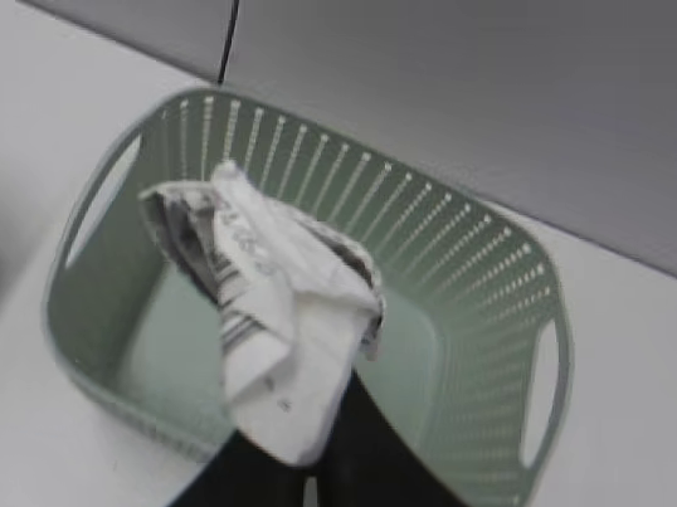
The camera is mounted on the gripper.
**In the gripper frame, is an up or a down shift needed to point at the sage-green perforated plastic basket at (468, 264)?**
Down.

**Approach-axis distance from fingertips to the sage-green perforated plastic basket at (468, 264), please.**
20 cm.

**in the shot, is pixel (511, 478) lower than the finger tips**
Yes.

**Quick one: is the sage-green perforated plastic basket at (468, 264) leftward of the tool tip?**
No.

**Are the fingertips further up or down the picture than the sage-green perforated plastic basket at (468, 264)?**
Down.

